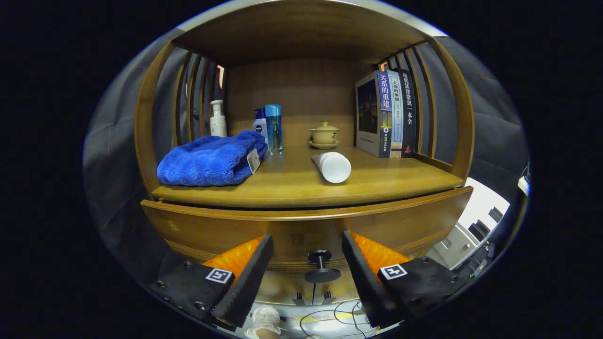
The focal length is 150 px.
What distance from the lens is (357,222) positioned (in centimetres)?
12.9

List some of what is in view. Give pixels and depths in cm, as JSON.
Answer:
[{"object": "blue towel", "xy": [210, 159], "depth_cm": 16.7}, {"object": "countertop", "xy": [302, 189], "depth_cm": 17.9}, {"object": "white tube", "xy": [332, 165], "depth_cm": 17.9}]

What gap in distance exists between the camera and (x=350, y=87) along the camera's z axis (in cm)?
41.3

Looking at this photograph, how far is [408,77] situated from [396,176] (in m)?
0.301

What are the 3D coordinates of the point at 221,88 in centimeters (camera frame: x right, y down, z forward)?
(-26.1, -31.2, 35.3)

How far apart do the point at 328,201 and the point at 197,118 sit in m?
0.362

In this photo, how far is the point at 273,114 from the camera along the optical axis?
347 mm

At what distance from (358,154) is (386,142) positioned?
0.075 metres

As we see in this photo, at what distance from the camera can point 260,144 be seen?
0.279 meters

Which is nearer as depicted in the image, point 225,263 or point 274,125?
point 225,263

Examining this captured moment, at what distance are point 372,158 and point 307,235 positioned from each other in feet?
0.825

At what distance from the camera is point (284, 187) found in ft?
0.600

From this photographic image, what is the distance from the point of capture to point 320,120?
1.510 feet

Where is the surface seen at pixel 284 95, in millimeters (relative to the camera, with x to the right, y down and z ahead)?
(-65, -293, 423)

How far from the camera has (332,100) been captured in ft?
1.419

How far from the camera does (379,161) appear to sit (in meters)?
0.286

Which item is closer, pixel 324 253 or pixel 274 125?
pixel 324 253

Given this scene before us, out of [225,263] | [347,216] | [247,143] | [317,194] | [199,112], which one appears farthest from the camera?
[199,112]
